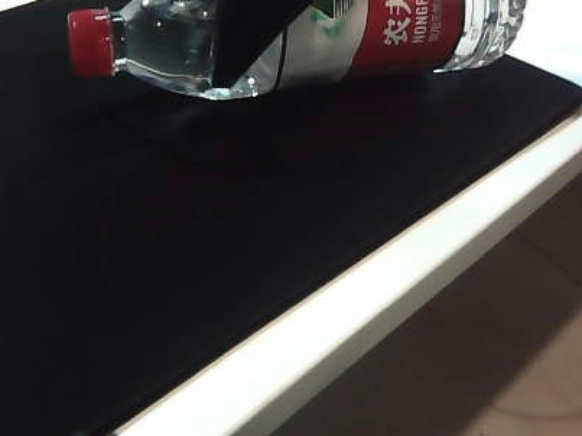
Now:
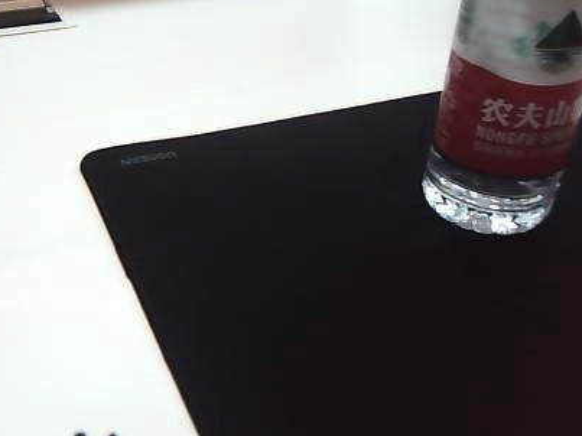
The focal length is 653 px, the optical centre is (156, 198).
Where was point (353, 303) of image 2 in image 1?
[41, 193]
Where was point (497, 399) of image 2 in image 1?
[173, 252]
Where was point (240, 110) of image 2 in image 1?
out of view
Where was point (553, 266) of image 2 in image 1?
[230, 118]
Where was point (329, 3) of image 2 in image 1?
out of view
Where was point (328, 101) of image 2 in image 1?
out of view
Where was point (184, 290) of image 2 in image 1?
out of view
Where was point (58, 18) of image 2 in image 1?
out of view
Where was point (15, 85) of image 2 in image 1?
out of view
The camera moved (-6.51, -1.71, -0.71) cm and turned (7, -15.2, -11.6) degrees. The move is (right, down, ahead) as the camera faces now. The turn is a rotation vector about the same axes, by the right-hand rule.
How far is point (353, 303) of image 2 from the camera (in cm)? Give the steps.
In image 1: (41, 193)
Lens distortion: small
Corrected for the turn = (41, 193) rotated by (-7, 15.2, 11.6) degrees = (210, 267)
Shift in x = 210 - 353 = -143 px
Pixels from centre = 210 - 156 = 54 px
Depth = (focal length * move right - pixels from centre * move ahead) / shift = (653 * (-6.51) - 54 * (-0.71)) / (-143) = (-4251.03 - (-38.34)) / (-143) = -4212.69 / (-143) = 29.5 cm
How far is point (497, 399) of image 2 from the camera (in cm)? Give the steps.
In image 1: (173, 252)
Lens distortion: small
Corrected for the turn = (173, 252) rotated by (-7, 15.2, 11.6) degrees = (332, 358)
Shift in x = 332 - 497 = -165 px
Pixels from centre = 332 - 156 = 176 px
Depth = (focal length * move right - pixels from centre * move ahead) / shift = (653 * (-6.51) - 176 * (-0.71)) / (-165) = (-4251.03 - (-124.96)) / (-165) = -4126.07 / (-165) = 25.0 cm
